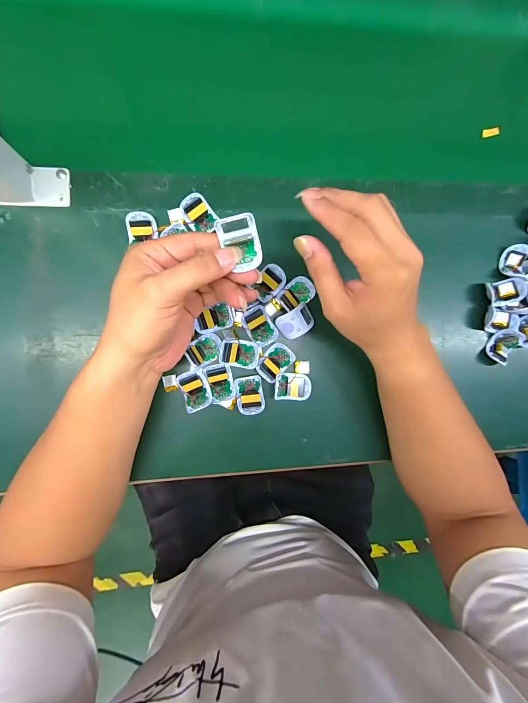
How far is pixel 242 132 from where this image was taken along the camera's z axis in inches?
17.50

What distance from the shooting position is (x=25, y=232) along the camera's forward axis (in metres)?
0.321

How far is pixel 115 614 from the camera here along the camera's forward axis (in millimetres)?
1035

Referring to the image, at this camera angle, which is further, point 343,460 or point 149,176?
point 343,460

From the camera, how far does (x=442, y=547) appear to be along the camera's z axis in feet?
1.100

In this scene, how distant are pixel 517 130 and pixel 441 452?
2.306 ft

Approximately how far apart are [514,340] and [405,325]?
0.729ft

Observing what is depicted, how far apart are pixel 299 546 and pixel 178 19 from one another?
0.654 m

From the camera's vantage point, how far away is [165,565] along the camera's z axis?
0.489 metres

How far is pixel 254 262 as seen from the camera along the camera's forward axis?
246mm

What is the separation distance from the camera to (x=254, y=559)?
1.237 feet

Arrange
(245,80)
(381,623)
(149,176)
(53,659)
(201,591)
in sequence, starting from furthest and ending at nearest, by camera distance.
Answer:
(245,80), (201,591), (149,176), (381,623), (53,659)

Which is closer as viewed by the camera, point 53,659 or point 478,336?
point 53,659

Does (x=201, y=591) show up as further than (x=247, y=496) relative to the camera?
No

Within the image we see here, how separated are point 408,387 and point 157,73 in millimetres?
467

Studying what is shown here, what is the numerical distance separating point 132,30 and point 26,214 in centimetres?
24.8

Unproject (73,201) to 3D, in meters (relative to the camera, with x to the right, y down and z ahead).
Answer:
(-0.198, -0.156, 0.326)

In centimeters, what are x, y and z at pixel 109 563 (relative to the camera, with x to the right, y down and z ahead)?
(-50.9, 70.0, 103.6)

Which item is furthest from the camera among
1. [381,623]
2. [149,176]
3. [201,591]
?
[201,591]

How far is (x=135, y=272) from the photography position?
0.226 metres

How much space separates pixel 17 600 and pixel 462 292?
53.7 cm

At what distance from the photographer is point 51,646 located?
0.732 feet

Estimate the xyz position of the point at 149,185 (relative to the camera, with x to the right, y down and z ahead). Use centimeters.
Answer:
(-12.1, -17.6, 33.2)
